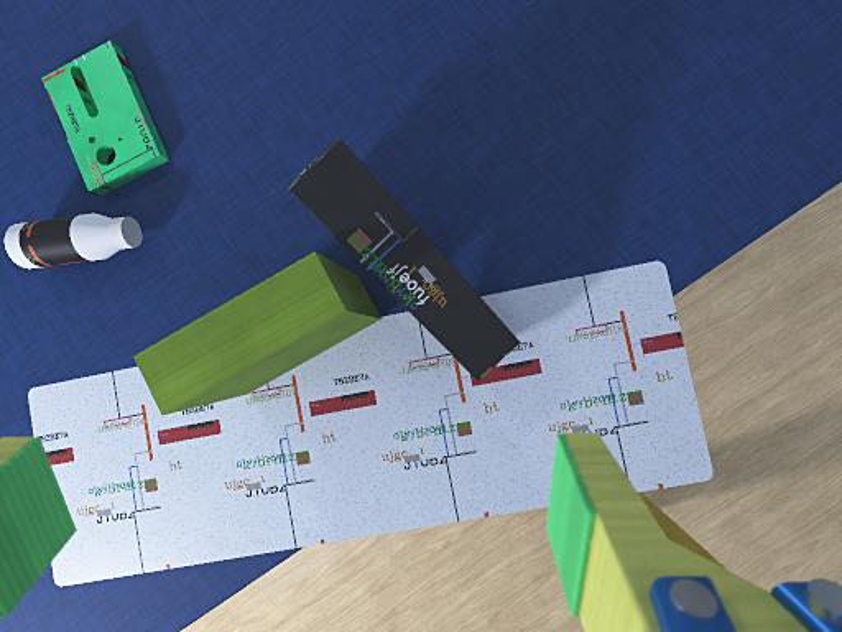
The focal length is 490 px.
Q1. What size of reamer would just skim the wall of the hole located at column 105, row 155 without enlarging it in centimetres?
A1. Approx. 2.1 centimeters.

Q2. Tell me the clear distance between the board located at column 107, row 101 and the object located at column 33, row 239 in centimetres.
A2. Approx. 2.7 centimeters.

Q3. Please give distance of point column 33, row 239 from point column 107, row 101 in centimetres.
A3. Approx. 15.5 centimeters.

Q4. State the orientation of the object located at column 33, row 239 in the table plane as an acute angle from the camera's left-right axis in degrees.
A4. Approx. 6 deg.

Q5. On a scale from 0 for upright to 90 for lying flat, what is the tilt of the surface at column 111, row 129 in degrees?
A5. Approx. 89 deg.

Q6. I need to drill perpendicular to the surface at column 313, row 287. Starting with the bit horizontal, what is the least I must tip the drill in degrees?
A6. Approx. 90 deg.

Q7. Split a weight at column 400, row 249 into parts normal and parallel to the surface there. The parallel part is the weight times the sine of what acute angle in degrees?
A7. Approx. 29 deg.

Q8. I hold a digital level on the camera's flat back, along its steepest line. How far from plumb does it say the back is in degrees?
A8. Approx. 84 deg.

